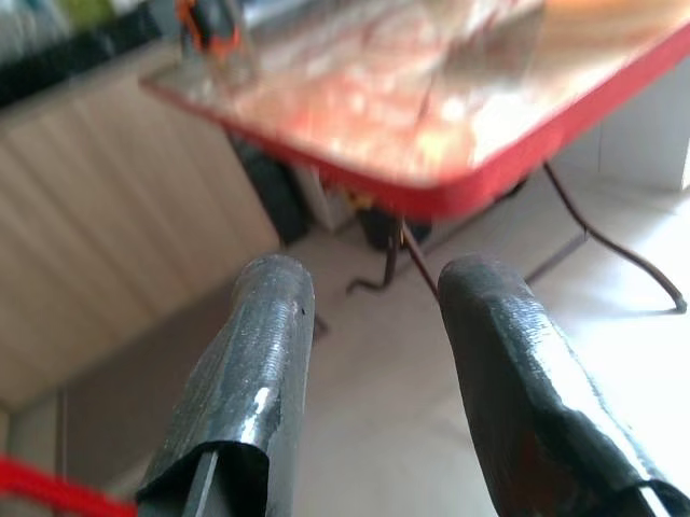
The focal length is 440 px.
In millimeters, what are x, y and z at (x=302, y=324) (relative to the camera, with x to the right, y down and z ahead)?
(-9, 12, 78)

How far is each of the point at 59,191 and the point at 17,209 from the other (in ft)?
0.32

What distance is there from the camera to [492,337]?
0.07m

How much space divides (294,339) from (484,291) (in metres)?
0.04

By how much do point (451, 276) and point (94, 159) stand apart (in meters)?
1.18

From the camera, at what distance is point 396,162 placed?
0.651 feet

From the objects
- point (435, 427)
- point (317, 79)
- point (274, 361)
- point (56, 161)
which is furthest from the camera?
point (56, 161)

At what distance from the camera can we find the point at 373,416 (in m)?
0.88

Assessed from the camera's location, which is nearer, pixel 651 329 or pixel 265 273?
pixel 265 273

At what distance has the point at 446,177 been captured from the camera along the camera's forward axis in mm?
174

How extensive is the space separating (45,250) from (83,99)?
1.300 feet

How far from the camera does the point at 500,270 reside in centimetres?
8.9

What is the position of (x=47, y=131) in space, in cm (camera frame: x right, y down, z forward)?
(-69.1, -28.9, 98.5)

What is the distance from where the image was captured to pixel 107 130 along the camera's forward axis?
104.1 cm

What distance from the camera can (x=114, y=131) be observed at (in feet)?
3.45

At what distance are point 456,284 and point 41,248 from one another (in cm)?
128.1

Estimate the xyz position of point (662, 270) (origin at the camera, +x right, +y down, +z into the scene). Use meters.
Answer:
(0.665, 0.026, 0.925)

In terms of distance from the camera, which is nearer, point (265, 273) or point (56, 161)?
point (265, 273)

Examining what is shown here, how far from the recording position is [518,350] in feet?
0.21

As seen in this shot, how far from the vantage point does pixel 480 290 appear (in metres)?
0.08

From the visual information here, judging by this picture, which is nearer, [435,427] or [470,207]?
[470,207]

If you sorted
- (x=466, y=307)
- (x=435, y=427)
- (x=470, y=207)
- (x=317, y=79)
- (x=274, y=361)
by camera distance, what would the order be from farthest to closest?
1. (x=435, y=427)
2. (x=317, y=79)
3. (x=470, y=207)
4. (x=466, y=307)
5. (x=274, y=361)

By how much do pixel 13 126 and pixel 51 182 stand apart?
141mm
